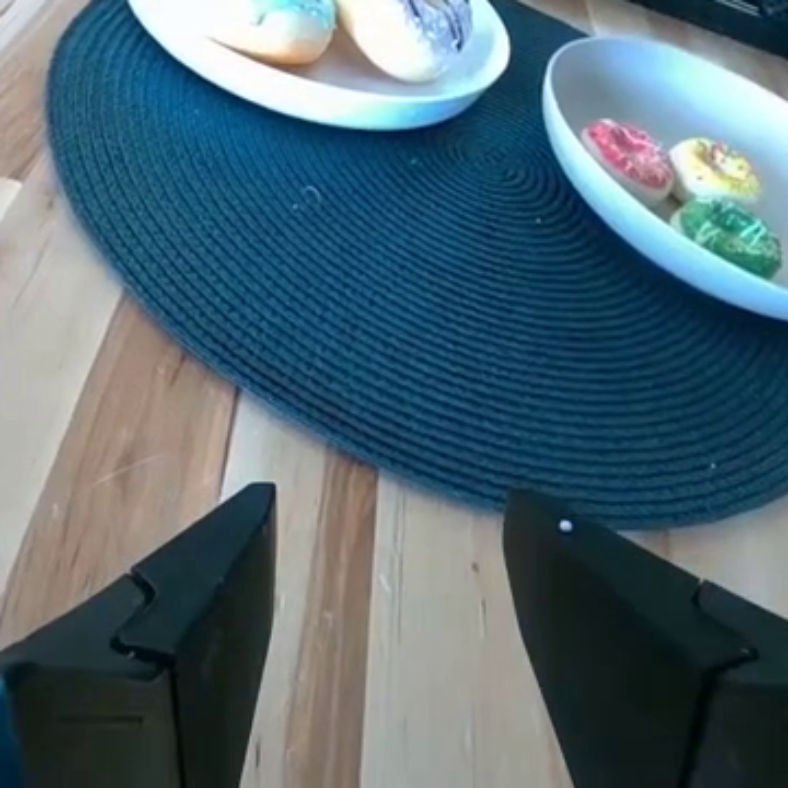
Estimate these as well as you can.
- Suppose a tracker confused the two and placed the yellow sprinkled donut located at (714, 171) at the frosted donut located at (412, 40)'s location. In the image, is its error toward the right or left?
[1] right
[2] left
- [2]
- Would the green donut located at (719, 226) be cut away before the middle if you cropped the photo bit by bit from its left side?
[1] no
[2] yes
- [1]
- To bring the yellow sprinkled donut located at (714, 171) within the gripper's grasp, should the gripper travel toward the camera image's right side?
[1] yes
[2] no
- [1]
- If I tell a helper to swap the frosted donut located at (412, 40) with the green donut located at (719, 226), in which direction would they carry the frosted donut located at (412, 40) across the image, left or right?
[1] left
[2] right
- [2]
